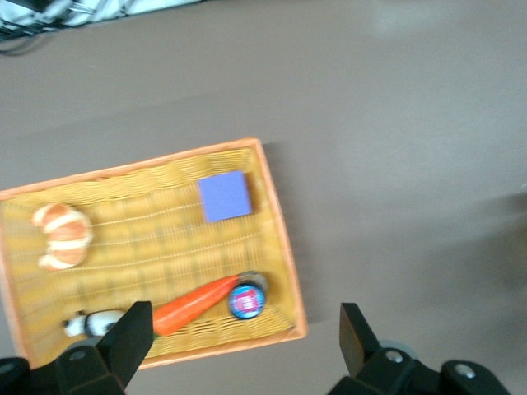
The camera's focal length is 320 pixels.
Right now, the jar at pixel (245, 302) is 10.0 inches from the gripper tips.
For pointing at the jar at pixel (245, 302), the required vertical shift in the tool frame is down.
